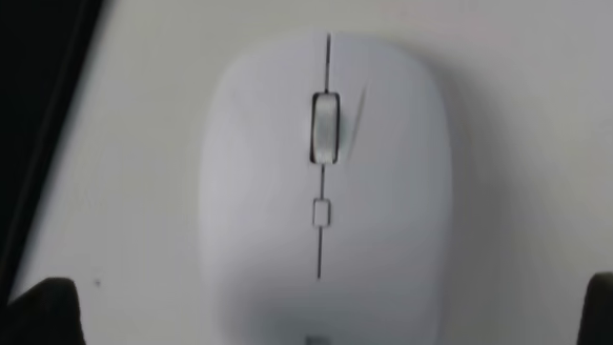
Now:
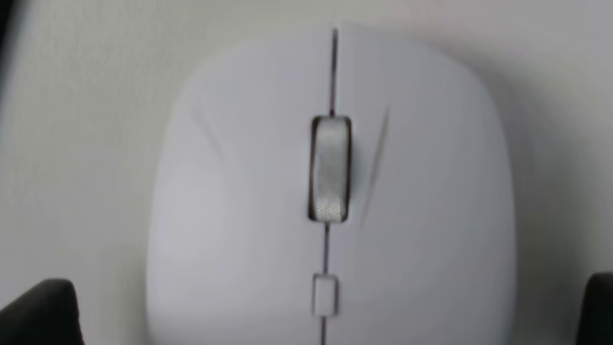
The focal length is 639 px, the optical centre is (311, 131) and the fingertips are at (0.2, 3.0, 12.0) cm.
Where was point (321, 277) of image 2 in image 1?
[319, 201]
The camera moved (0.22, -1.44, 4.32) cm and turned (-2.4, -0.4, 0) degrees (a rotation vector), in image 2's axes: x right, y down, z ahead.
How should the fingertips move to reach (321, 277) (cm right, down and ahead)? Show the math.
Same point in image 1: (319, 201)
Lens distortion: small
Without the rotation = (319, 201) rotated by (2.4, 0.4, 0) degrees = (323, 174)
Disparity in y = 174 − 277 = -103 px
Pixels from centre = 174 − 131 = 43 px
Depth = (focal length × move down − pixels from centre × move ahead) ÷ disparity = (639 × (-1.44) − 43 × 4.32) ÷ (-103) = (-920.16 − 185.76) ÷ (-103) = -1105.92 ÷ (-103) = 10.7 cm
Right of the camera = (x − centre x) × depth ÷ focal length = (321 − 311) × 10.7 ÷ 639 = 0.2 cm
Down from the camera = (y − centre y) × depth ÷ focal length = (277 − 131) × 10.7 ÷ 639 = 2.4 cm
From the fingertips = (right, down, depth) − fingertips = (0.2, 2.4, 10.7) − (0.2, 3.0, 12.0) = (0.0, -0.6, -1.3) cm
If I closed now, would that point be between the fingertips? yes
